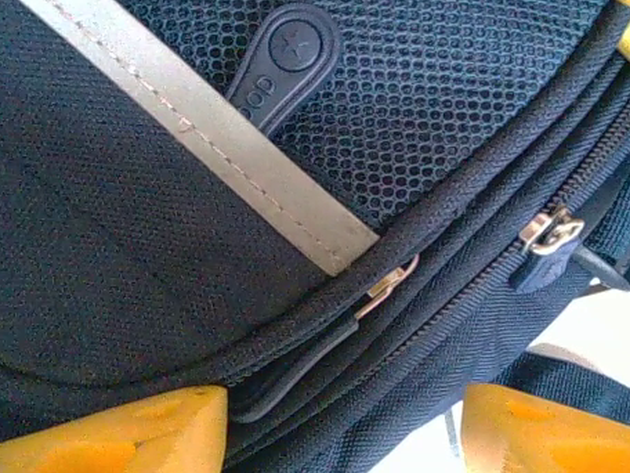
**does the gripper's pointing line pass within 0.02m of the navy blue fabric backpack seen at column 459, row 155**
No.

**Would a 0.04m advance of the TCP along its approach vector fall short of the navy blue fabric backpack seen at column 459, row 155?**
No.

